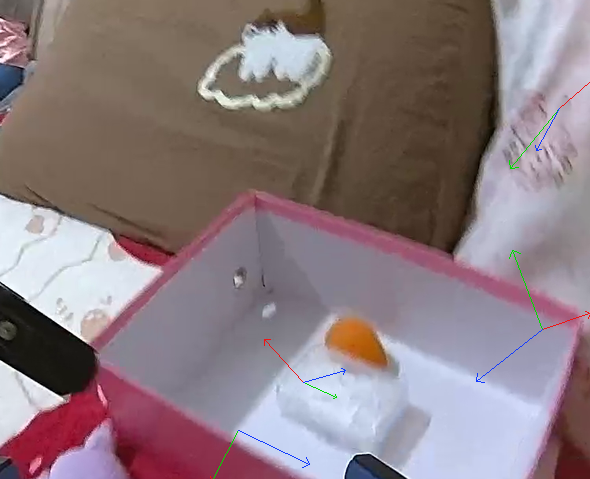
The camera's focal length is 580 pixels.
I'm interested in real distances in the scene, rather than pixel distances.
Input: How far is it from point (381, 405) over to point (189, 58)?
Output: 39.2 centimetres
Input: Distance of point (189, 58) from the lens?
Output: 58.6 centimetres
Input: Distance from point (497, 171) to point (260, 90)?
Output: 21.8 centimetres
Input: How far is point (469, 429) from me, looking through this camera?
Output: 42.4 centimetres
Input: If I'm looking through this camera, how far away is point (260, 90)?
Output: 52.1 centimetres
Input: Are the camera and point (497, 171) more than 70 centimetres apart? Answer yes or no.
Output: No
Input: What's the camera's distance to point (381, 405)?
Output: 41.2 centimetres
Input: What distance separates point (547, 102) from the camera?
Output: 37.6 centimetres
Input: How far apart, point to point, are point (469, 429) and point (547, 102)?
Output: 24.7 centimetres
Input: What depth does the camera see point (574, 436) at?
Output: 39.5 centimetres
